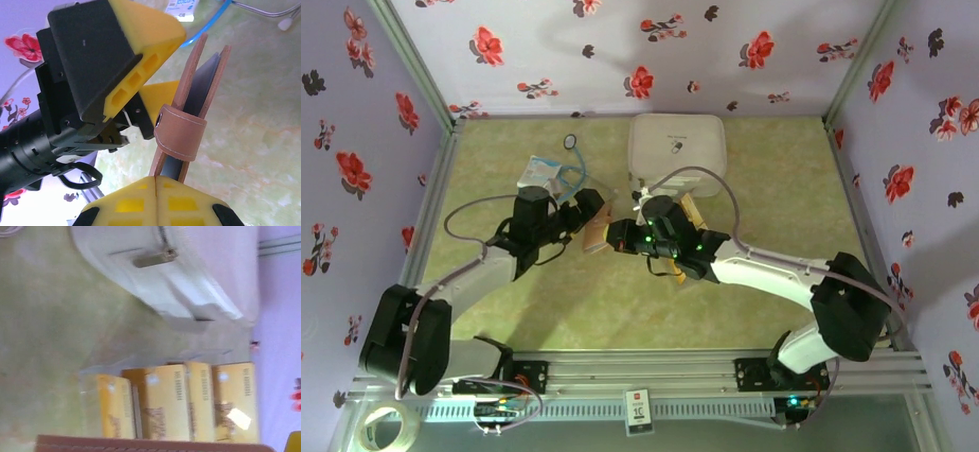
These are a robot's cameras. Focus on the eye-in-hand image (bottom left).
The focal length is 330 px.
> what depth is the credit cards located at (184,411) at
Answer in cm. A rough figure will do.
28
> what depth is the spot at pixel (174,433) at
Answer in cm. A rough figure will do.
28
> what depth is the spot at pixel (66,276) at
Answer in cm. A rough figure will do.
26
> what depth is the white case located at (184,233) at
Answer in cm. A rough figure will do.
23
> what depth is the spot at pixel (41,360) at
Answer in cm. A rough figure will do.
24
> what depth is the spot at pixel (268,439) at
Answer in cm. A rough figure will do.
76
